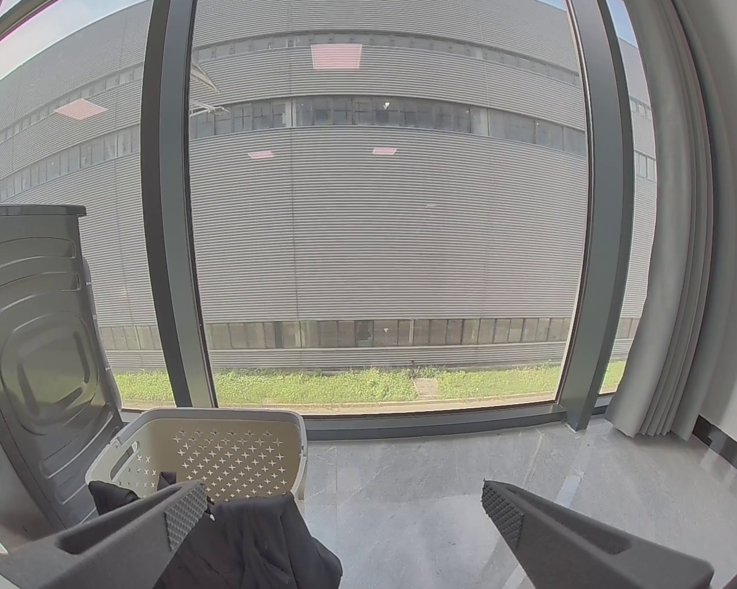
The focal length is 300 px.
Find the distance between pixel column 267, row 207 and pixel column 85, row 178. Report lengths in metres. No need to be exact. 0.73
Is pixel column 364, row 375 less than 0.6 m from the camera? No.
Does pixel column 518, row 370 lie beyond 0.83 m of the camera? Yes.
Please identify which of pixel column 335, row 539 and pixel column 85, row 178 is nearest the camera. pixel column 335, row 539
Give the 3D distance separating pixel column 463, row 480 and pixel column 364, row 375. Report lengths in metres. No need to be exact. 0.49
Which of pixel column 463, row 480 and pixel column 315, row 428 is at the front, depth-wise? pixel column 463, row 480
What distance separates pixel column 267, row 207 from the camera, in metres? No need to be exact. 0.90
